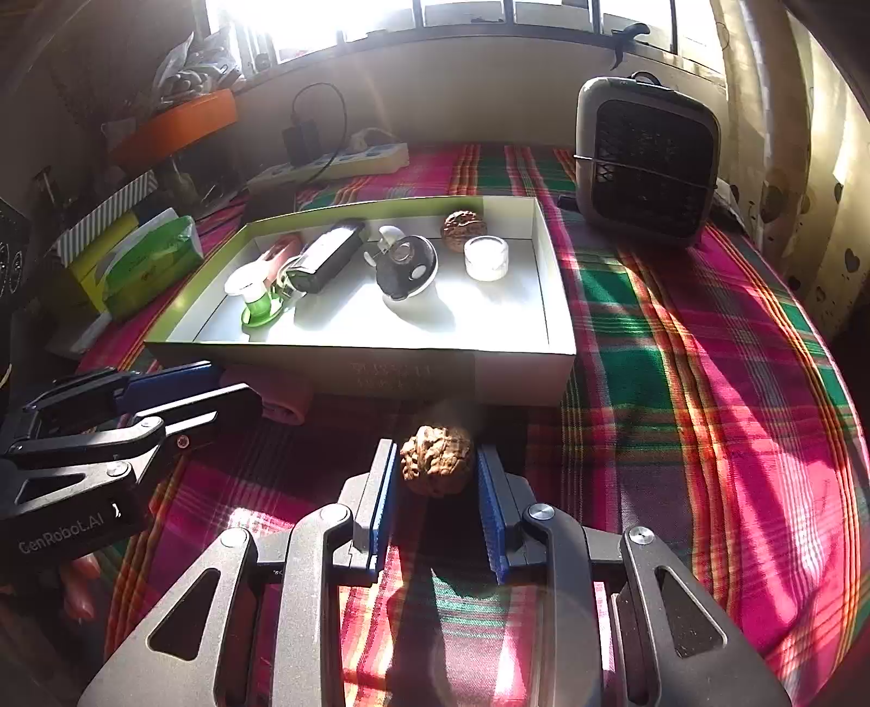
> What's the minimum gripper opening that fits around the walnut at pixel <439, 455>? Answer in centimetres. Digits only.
2.5
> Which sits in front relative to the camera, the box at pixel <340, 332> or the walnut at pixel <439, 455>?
walnut
